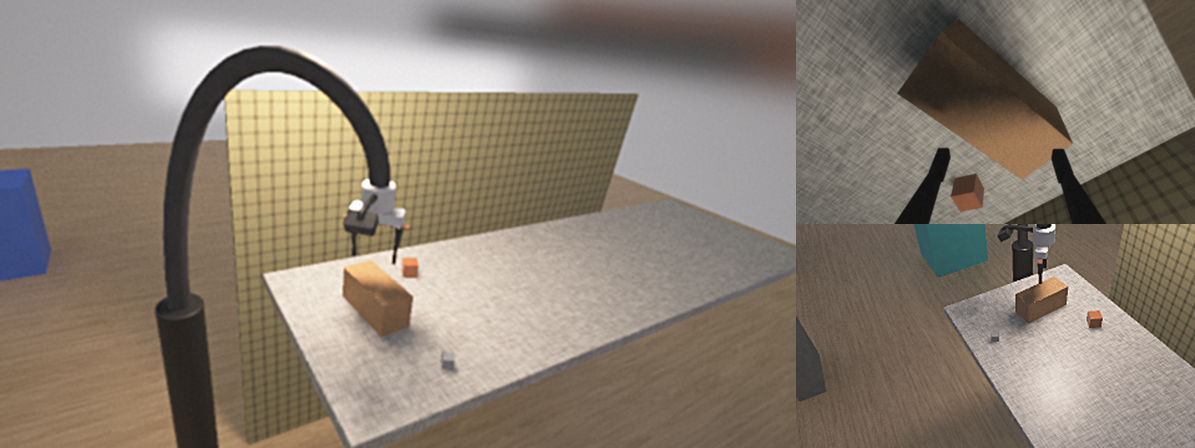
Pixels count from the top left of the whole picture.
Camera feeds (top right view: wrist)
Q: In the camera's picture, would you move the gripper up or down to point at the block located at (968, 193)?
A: Down.
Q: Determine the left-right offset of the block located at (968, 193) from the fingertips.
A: Left: 48 mm.
